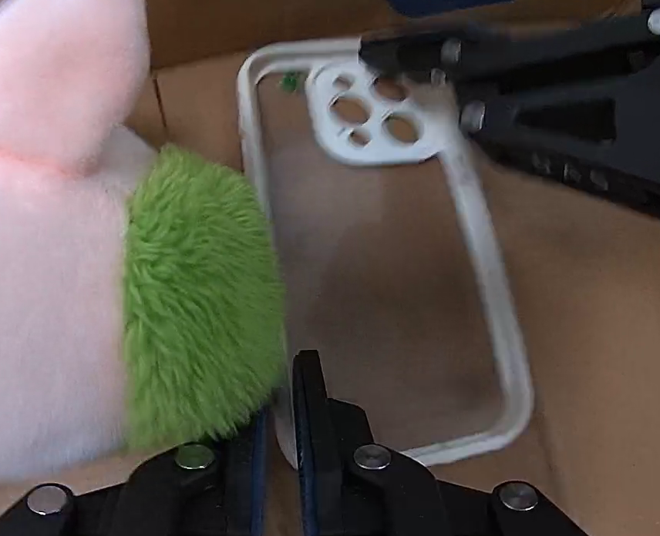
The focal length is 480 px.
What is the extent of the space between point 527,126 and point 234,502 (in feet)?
0.377

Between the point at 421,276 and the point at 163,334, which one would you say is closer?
the point at 163,334

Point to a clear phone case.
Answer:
(382,247)

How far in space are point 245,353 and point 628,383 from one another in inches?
5.54

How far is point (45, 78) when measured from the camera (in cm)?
5.5

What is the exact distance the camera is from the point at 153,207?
0.069m

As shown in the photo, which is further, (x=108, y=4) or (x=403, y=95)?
(x=403, y=95)

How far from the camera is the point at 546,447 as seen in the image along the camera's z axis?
0.132 m

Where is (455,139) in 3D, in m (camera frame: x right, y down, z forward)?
(0.045, -0.045, 0.159)

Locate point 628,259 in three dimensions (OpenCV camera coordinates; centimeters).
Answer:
(11.8, -0.1, 16.0)

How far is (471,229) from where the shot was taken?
0.487ft

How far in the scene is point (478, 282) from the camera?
0.146 meters

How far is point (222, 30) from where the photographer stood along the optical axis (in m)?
0.169

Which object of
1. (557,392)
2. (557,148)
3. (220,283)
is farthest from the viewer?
(557,392)

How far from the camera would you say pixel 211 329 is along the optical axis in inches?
3.02

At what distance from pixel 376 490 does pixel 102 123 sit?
0.246 feet

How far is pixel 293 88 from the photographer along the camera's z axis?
159 millimetres

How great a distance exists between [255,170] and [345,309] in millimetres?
51
